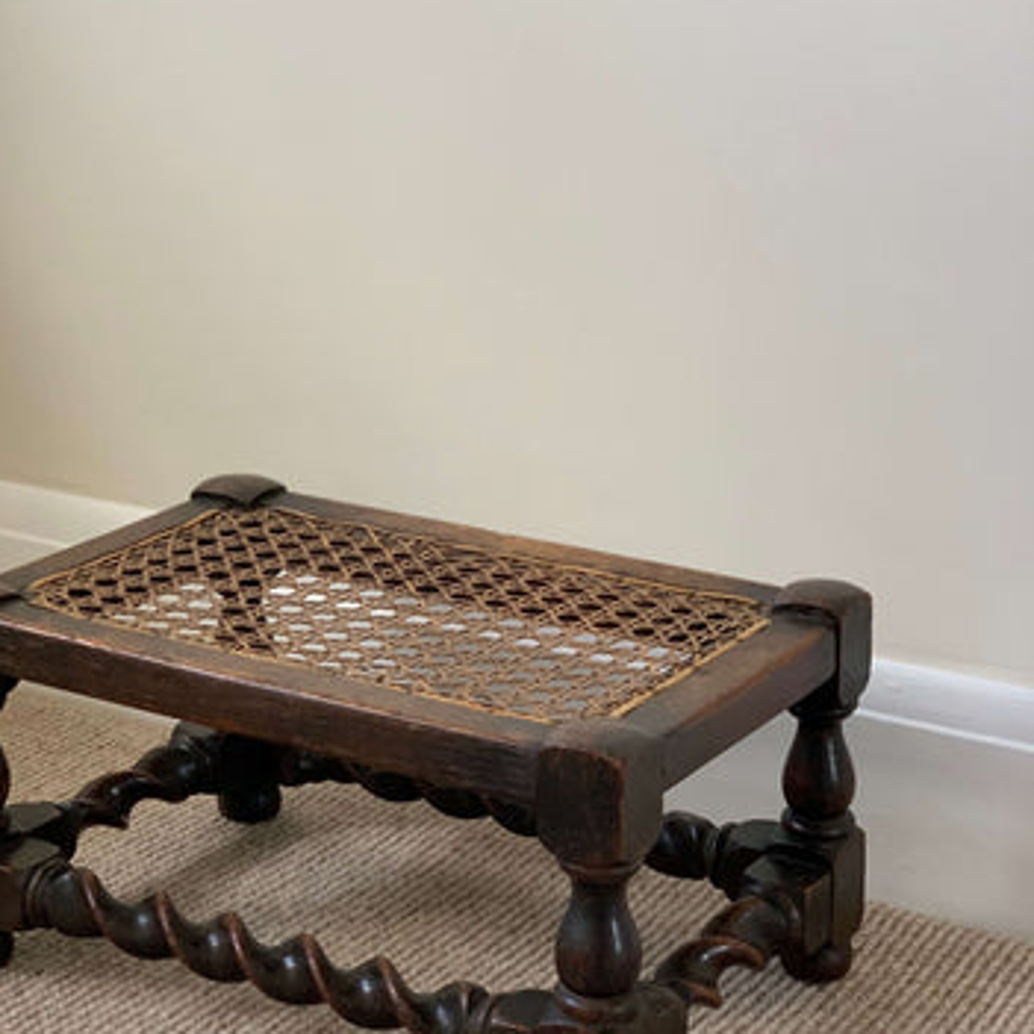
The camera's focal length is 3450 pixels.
> I'd like the distance from the camera to the turned wooden leg at (596,1008). Answer in a sentence.
The camera sees the turned wooden leg at (596,1008) at a depth of 1.42 meters.
